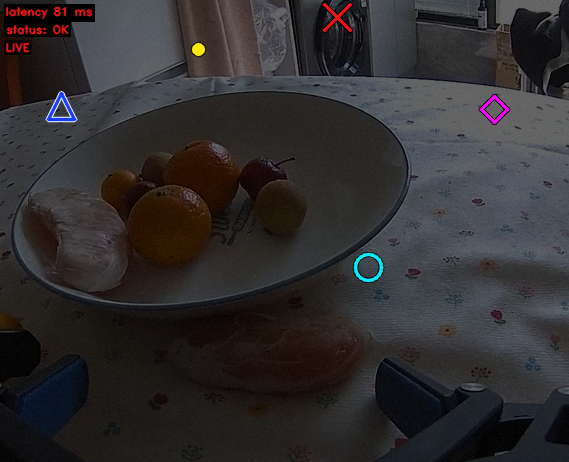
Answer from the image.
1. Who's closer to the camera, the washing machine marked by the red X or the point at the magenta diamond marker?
point at the magenta diamond marker
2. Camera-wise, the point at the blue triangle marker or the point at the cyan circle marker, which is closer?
point at the cyan circle marker
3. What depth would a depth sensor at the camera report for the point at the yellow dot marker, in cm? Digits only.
116.7
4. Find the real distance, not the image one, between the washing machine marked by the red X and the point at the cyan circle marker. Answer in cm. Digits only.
177.0
